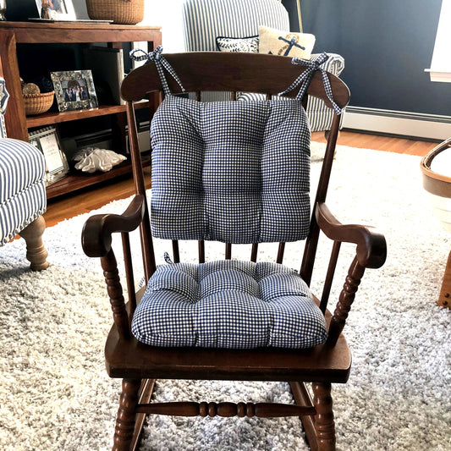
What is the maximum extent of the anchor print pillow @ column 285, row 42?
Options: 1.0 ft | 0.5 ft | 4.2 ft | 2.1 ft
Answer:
1.0 ft
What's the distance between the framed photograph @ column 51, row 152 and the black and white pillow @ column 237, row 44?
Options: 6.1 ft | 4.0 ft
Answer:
4.0 ft
